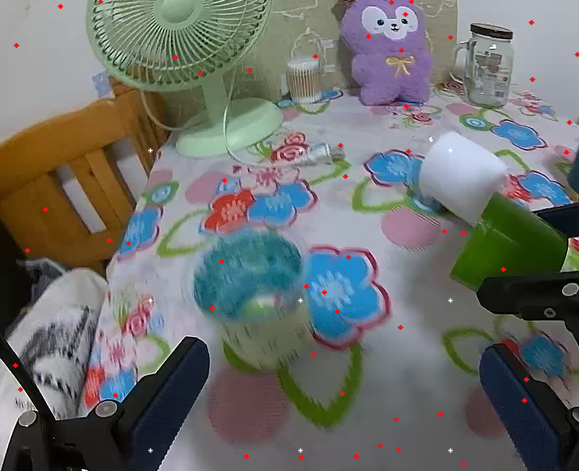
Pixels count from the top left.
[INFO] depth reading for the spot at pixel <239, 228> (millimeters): 319
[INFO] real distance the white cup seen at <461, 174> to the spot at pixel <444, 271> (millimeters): 83
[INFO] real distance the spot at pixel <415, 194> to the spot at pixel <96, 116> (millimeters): 547
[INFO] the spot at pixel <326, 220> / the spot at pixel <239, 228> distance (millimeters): 85
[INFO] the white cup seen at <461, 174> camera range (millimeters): 239
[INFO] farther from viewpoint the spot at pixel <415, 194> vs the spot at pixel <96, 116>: spot at pixel <96, 116>
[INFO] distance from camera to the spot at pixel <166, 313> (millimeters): 258
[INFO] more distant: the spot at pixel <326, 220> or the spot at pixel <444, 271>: spot at pixel <326, 220>
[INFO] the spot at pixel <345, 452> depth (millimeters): 158
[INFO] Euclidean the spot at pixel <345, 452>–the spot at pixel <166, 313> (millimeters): 179
